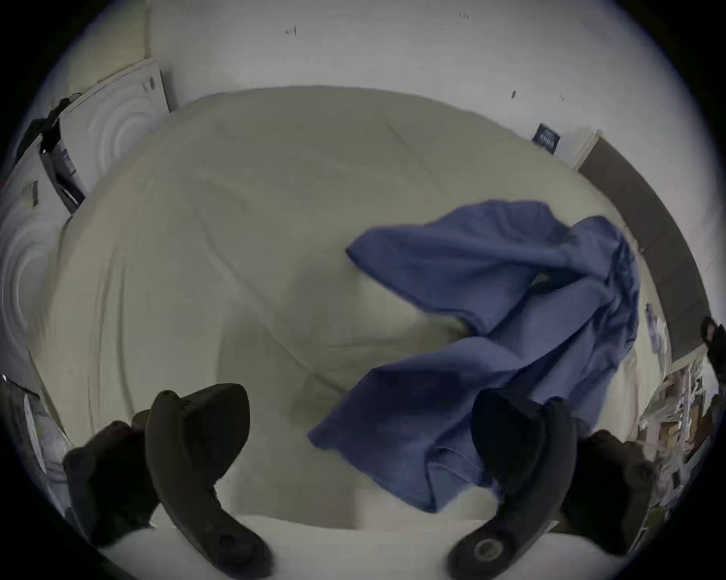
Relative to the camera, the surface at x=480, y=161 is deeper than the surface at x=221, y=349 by 17 centimetres.
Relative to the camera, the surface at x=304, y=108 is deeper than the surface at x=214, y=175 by 13 centimetres.
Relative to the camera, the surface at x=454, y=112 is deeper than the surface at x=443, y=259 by 34 centimetres.
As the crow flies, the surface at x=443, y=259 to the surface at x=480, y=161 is 26 centimetres.
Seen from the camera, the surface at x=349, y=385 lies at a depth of 11 centimetres.
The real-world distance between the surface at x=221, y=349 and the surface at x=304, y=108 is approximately 44 centimetres.
